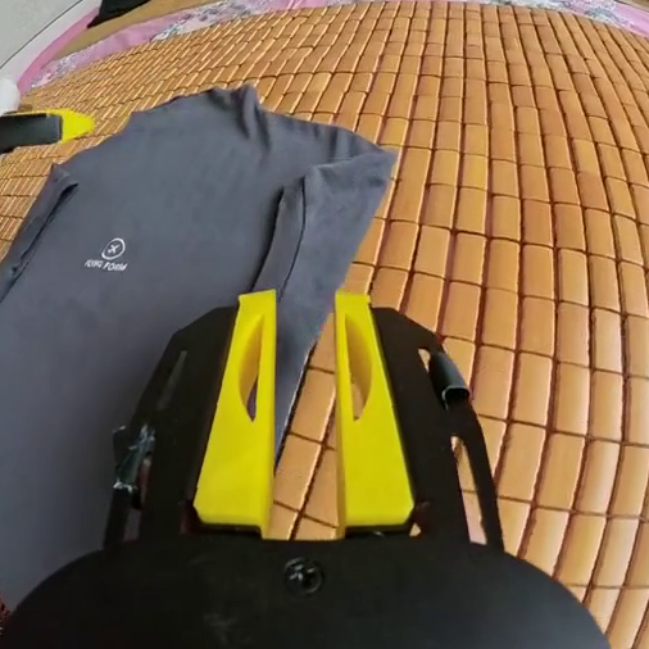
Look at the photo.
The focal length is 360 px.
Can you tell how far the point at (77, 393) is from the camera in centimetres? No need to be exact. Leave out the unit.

24

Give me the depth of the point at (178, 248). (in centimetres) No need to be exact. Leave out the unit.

28

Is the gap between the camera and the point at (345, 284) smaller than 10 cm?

no

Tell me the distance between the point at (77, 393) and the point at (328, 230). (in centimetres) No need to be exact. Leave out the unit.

23

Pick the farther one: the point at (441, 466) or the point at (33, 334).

point at (33, 334)

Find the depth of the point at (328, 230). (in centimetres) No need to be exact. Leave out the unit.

25

